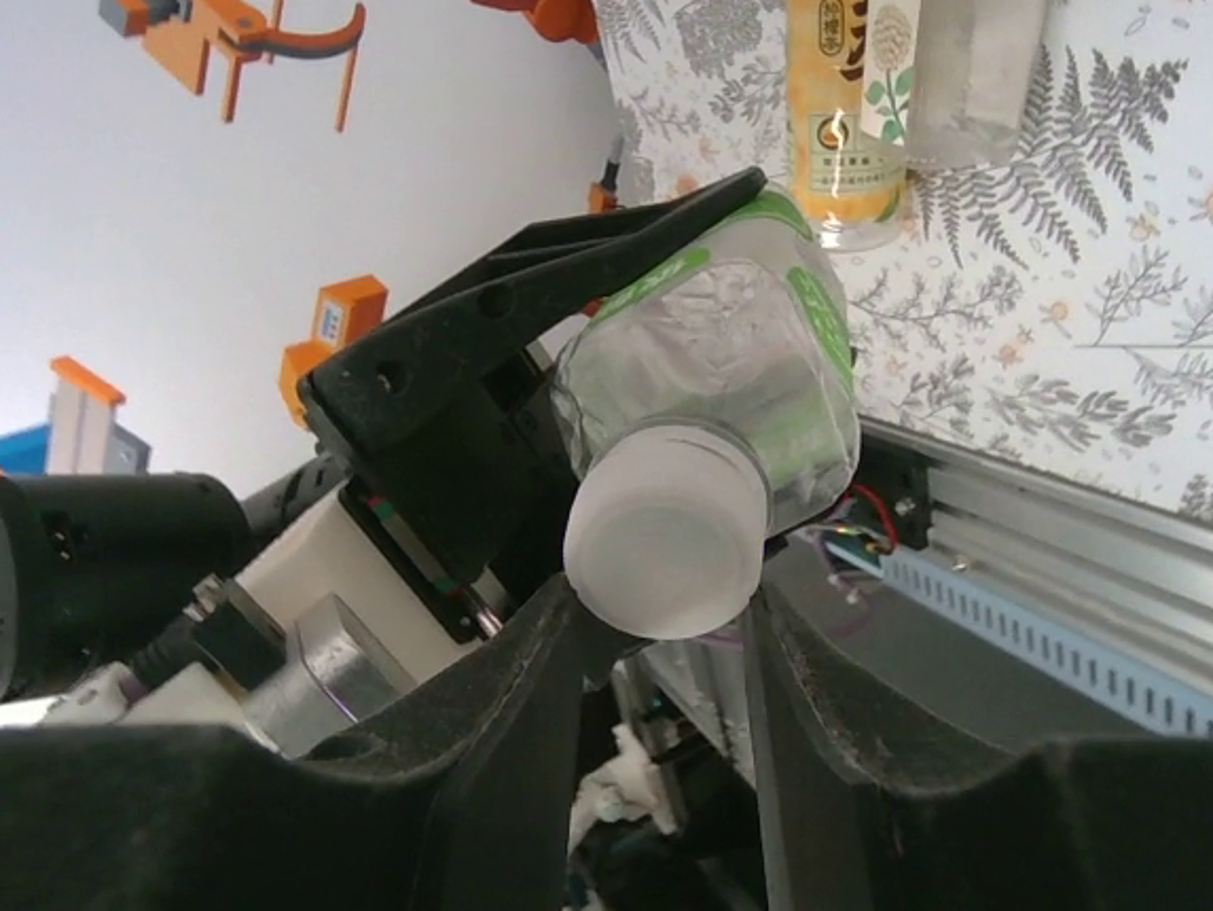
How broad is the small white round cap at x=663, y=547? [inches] 1.2 inches
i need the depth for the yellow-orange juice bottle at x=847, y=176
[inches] 16.5 inches
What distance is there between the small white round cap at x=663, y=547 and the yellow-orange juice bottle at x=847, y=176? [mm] 347 millimeters
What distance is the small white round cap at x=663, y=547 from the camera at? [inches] 5.0 inches
